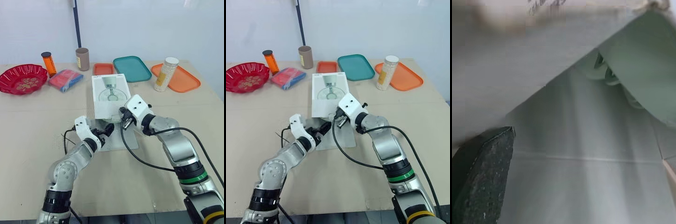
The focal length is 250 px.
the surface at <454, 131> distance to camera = 0.07m
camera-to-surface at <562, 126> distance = 0.12m
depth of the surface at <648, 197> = 0.15m
